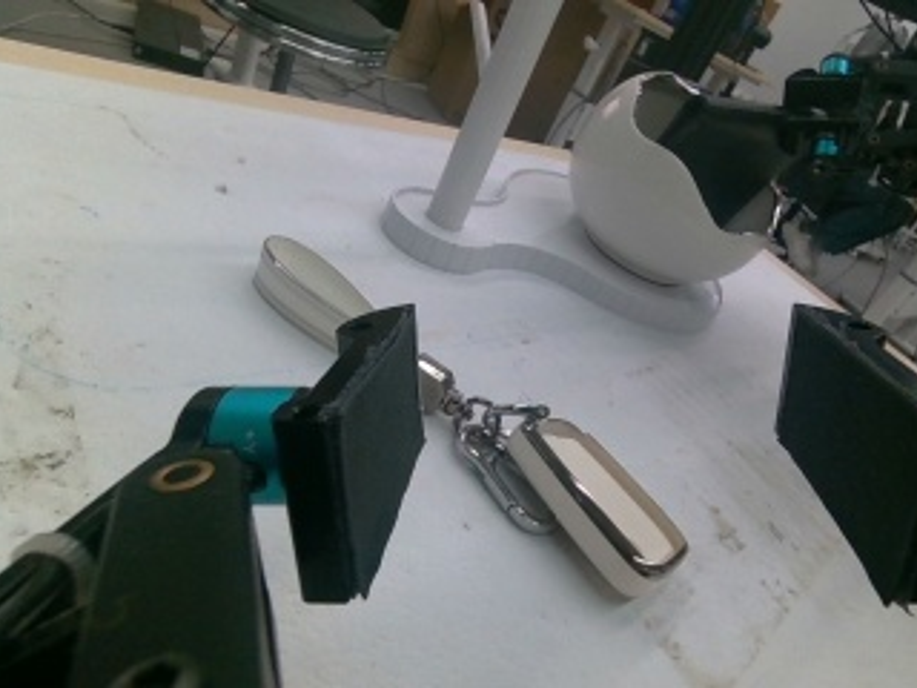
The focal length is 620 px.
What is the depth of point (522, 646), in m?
0.169
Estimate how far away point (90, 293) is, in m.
0.193
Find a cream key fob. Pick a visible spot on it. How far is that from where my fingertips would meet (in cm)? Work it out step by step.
Where the fingertips would meet: at (600, 385), depth: about 11.4 cm
Cream key fob: at (626, 534), depth: about 19.2 cm
Ahead = object depth - fingertip depth = 19.2 - 11.4 = 7.8 cm
Right of the fingertips: about 1.5 cm
Down from the fingertips: about 5.1 cm
Total distance = sqrt(ahead^2 + right^2 + down^2) = sqrt(7.8^2 + 1.5^2 + 5.1^2) = 9.4 cm
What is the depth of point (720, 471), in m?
0.282
